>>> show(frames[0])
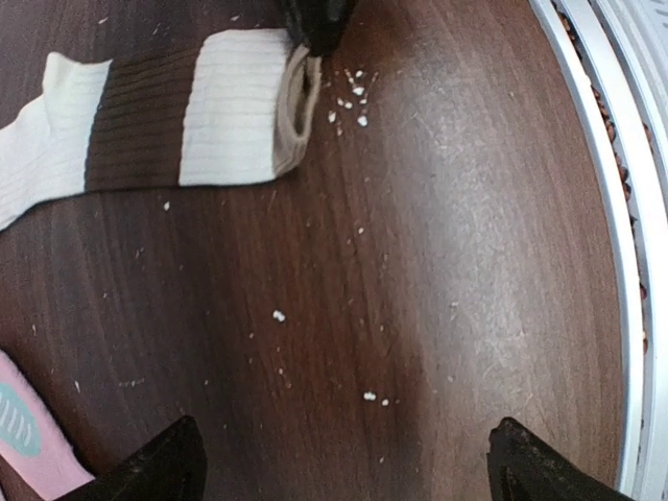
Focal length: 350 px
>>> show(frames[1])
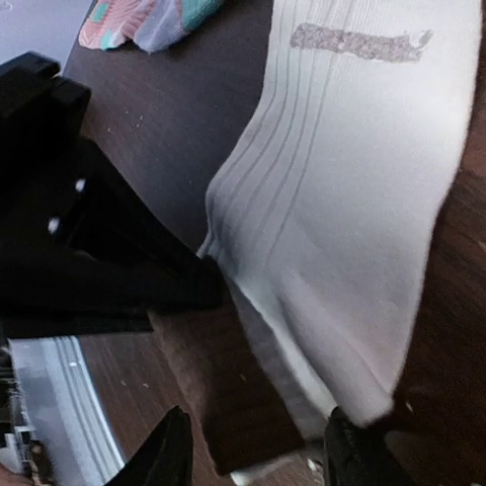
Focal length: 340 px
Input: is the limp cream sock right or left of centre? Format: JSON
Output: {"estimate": "right"}
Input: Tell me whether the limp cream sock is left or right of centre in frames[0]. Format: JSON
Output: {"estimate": "left"}
